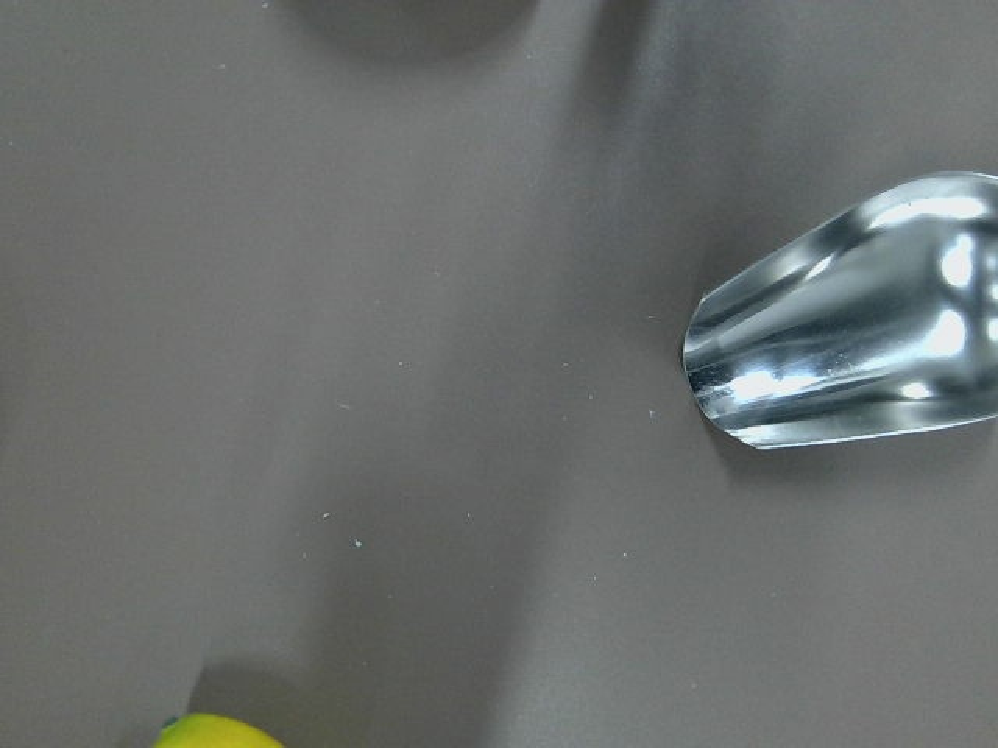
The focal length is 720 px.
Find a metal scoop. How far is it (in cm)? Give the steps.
Location: (858, 334)
Edges: (833, 218), (861, 438)
Apparent size = sqrt((861 - 833)^2 + (438 - 218)^2) = 222 px
Physical size: about 9.1 cm
Distance from the camera = focal length * physical size / apparent size = 720 * 9.1 / 222 = 29.5 cm
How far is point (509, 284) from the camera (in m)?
0.334
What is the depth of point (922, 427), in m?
0.291
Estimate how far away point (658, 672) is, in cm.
31.5
